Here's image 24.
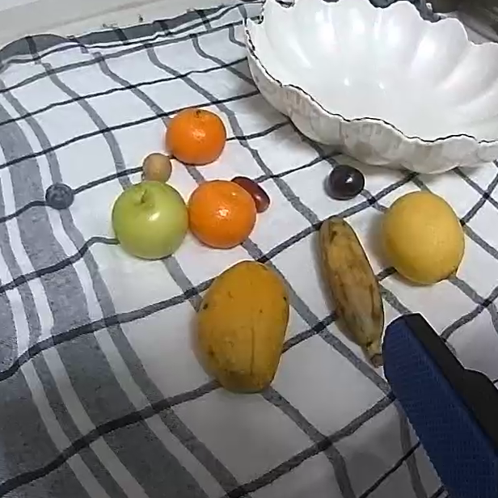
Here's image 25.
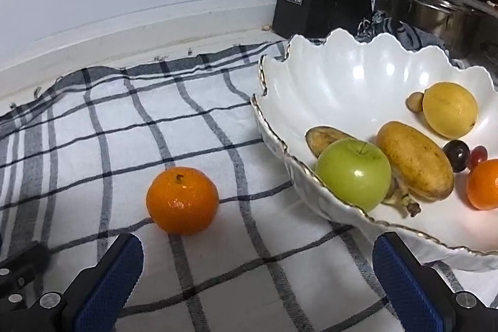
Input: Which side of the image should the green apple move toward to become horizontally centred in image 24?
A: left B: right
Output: B
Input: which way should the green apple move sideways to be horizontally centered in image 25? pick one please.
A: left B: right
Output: A
